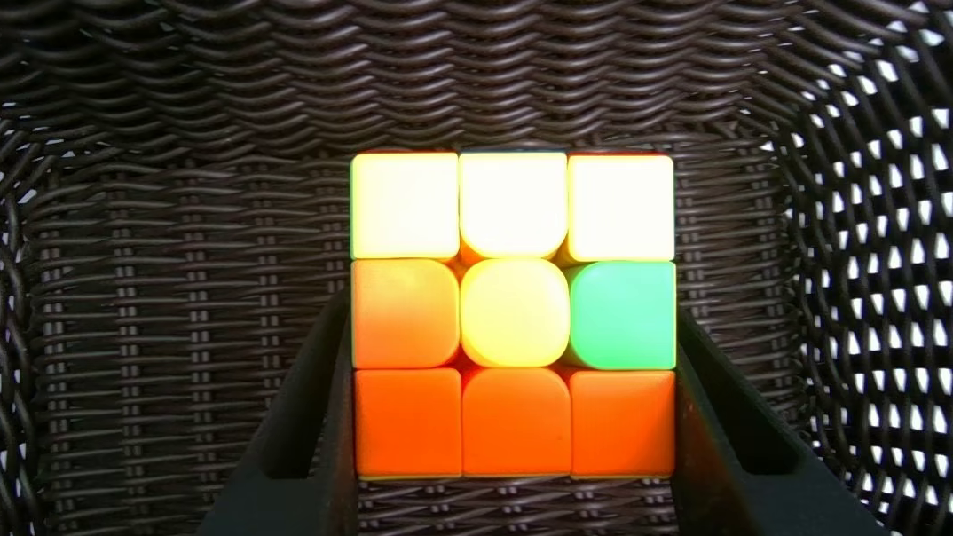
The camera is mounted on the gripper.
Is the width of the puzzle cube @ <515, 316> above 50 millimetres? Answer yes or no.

no

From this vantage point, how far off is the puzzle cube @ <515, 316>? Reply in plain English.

Along the camera's viewing axis, the puzzle cube @ <515, 316> is 10.7 centimetres out.

